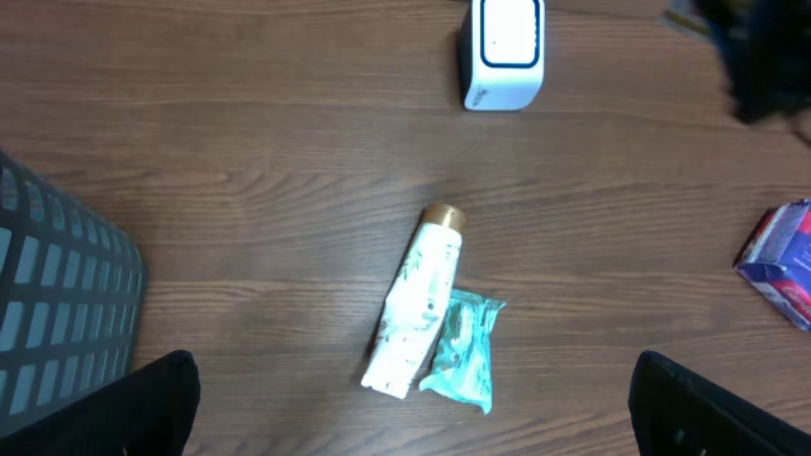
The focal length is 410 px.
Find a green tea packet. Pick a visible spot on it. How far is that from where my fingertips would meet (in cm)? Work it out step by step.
Where the fingertips would meet: pixel (404, 374), depth ≈ 9.5 cm
Green tea packet: pixel (458, 379), depth ≈ 42.5 cm
Forward = object depth − fingertip depth = 42.5 − 9.5 = 33.0 cm
Right of the fingertips ≈ 5.2 cm
Down from the fingertips ≈ 12.2 cm
Straight-line distance = √(forward² + right² + down²) = √(33.0² + 5.2² + 12.2²) = 35.6 cm
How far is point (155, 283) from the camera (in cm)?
43.1
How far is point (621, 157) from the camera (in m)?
0.55
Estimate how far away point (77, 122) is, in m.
0.45
